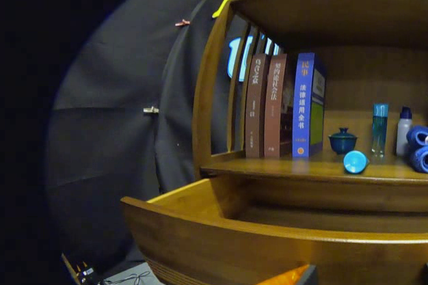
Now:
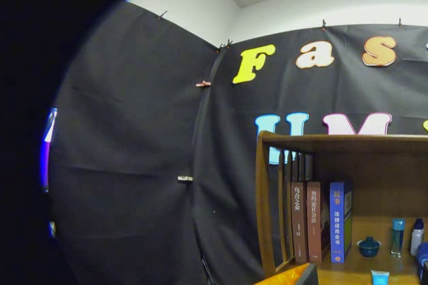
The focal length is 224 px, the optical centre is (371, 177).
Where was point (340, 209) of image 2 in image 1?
[308, 82]
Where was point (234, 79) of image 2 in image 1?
[214, 14]
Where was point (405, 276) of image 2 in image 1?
[391, 166]
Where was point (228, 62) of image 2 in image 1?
[210, 3]
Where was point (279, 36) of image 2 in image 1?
out of view
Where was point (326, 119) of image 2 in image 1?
hidden
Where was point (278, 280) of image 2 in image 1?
on the gripper
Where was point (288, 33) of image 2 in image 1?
out of view
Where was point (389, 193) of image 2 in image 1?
[369, 85]
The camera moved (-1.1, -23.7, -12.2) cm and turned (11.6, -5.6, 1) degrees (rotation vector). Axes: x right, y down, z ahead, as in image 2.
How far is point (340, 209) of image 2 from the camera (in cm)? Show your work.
Same point in image 1: (308, 82)
Lens distortion: too large to triangulate
Depth ≈ 59.6 cm
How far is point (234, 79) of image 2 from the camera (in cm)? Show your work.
Same point in image 1: (214, 14)
Lens distortion: too large to triangulate
Depth ≈ 117.7 cm
